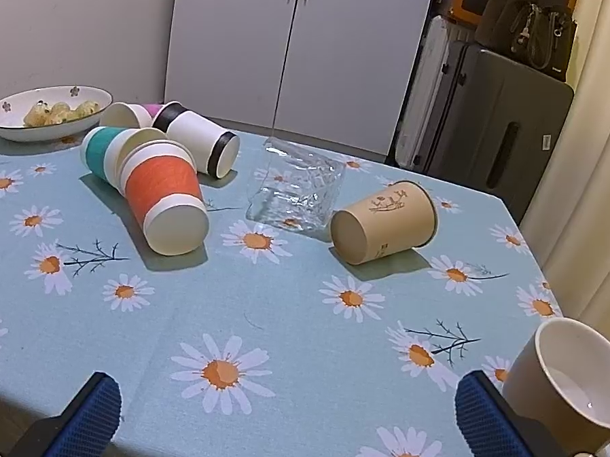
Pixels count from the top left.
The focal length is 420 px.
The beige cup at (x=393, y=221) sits 36.1 cm from the camera.
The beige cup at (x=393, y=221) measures 5.5 cm across.
